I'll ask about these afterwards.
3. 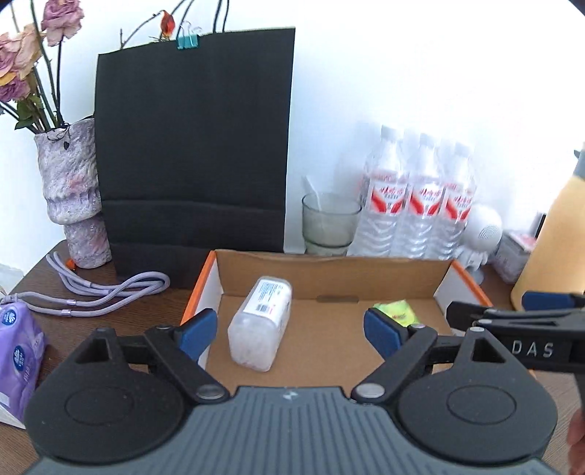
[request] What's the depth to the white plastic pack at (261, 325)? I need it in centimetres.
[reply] 24.3 centimetres
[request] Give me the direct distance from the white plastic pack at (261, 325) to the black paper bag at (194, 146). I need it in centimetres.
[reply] 20.4 centimetres
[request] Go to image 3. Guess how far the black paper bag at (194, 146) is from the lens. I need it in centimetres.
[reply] 27.8 centimetres
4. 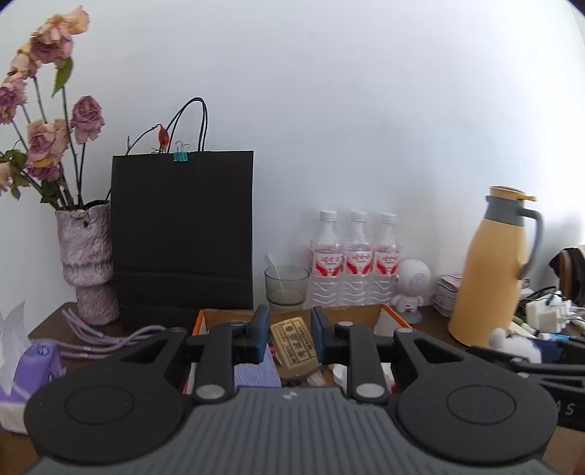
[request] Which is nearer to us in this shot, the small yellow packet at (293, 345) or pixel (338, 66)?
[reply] the small yellow packet at (293, 345)
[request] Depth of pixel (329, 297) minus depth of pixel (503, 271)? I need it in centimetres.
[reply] 14.8 centimetres
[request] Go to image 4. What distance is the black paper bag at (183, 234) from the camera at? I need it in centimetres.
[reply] 41.7 centimetres
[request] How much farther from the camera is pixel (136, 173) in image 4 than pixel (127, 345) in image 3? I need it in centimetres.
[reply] 30.9 centimetres
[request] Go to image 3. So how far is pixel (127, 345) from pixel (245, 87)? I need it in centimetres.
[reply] 25.5 centimetres
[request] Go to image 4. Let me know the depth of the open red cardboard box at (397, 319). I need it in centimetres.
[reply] 43.3 centimetres
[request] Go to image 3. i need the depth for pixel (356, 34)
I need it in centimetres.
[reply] 29.3 centimetres
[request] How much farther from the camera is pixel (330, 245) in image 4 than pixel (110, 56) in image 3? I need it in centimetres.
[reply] 29.5 centimetres
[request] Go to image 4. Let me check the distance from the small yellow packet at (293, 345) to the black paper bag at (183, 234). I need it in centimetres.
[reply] 33.4 centimetres
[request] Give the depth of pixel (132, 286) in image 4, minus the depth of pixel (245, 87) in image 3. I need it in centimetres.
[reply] 18.1 centimetres
